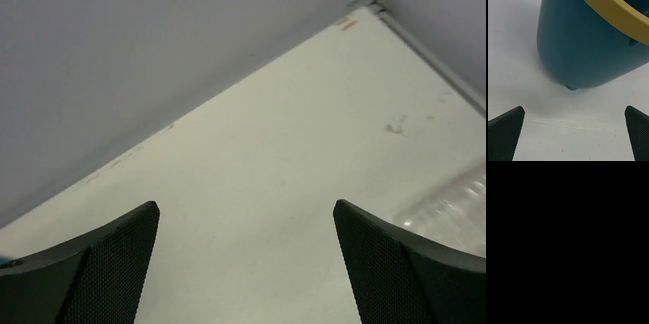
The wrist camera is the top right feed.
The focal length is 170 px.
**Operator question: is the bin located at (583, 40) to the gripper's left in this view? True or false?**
False

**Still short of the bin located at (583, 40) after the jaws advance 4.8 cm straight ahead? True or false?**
True

